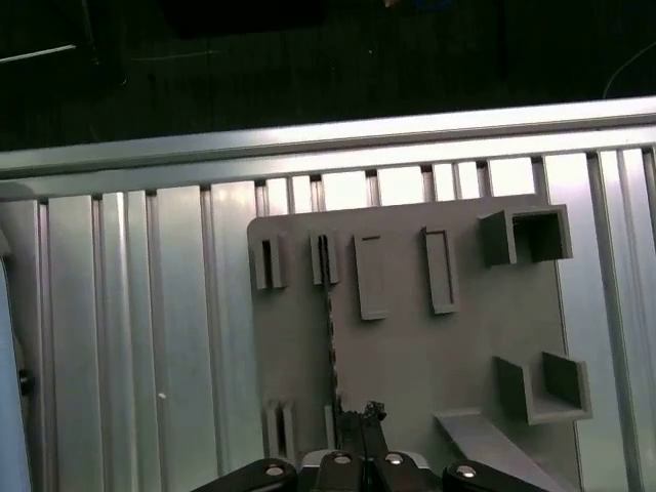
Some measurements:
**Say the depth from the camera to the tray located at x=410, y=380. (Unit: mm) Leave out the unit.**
273

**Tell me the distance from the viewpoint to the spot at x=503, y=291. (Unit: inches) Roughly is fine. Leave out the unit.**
11

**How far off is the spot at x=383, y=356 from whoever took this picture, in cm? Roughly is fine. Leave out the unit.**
27

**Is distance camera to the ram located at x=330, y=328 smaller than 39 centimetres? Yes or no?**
yes

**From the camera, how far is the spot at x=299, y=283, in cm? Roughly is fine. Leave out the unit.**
28

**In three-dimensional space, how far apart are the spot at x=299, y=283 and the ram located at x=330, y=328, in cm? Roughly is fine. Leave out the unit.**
4

